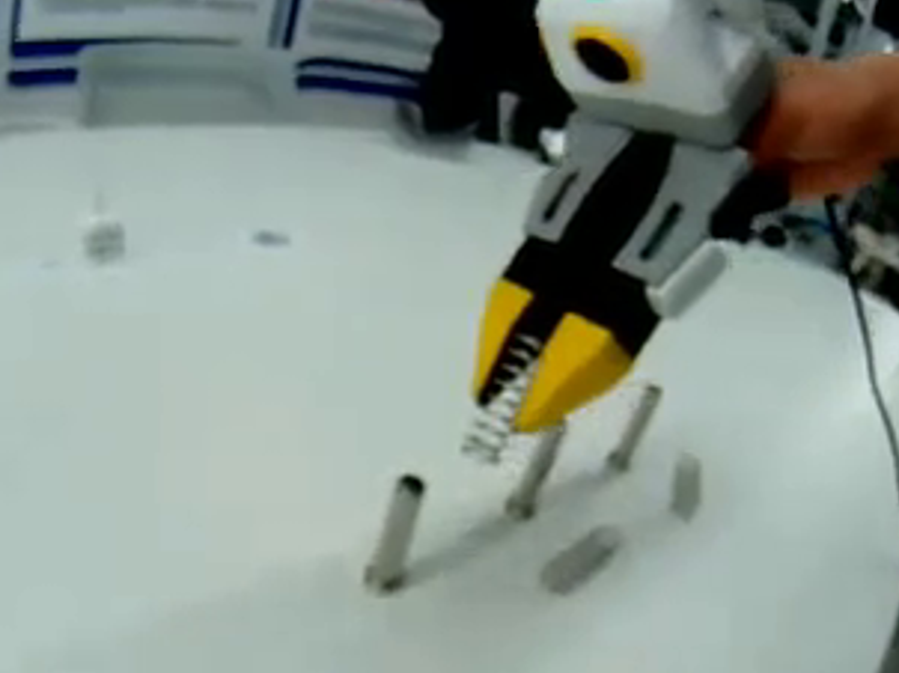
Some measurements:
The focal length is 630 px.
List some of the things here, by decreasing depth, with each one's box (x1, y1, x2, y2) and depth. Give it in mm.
white chair: [77, 42, 298, 128]; 944 mm
metal cylinder: [670, 453, 703, 521]; 368 mm
metal cylinder: [506, 423, 566, 521]; 326 mm
metal cylinder: [542, 527, 622, 596]; 297 mm
metal cylinder: [363, 473, 426, 593]; 262 mm
metal cylinder: [646, 241, 729, 319]; 195 mm

